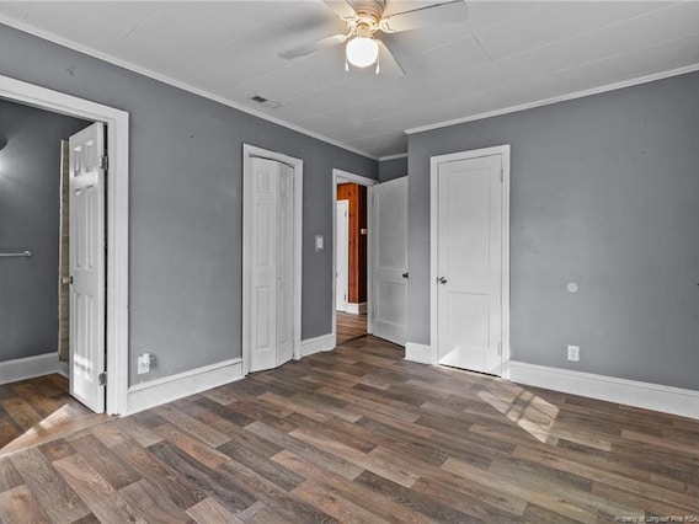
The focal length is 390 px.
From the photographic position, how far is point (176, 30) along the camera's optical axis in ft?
8.09

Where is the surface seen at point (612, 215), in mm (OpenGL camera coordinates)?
(2199, 386, -3215)

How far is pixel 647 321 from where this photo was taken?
3.07 meters

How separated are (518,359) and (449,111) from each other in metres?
2.50

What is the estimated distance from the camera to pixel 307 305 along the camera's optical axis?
460 centimetres

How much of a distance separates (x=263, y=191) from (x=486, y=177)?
7.42 feet

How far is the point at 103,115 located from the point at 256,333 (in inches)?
89.7

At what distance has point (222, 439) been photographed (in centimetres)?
257

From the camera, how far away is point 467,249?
13.1ft

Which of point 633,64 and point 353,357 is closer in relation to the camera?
point 633,64

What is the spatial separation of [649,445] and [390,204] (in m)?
3.65

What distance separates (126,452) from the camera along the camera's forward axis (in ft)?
7.90

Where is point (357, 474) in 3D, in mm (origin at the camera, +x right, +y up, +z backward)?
(46, -1195, -2177)

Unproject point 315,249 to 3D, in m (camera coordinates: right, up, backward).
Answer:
(-0.41, 0.16, -4.69)

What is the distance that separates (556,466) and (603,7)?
104 inches

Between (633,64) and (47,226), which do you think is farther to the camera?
(47,226)

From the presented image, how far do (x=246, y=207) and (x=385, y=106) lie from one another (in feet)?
5.44

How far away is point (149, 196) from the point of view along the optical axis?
10.1ft

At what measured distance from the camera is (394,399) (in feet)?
10.7

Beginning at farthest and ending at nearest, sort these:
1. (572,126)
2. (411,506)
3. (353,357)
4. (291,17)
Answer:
(353,357) > (572,126) > (291,17) > (411,506)

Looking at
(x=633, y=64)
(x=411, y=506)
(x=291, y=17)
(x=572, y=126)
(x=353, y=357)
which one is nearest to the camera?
(x=411, y=506)

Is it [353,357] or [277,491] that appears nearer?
[277,491]

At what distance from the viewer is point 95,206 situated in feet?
9.60
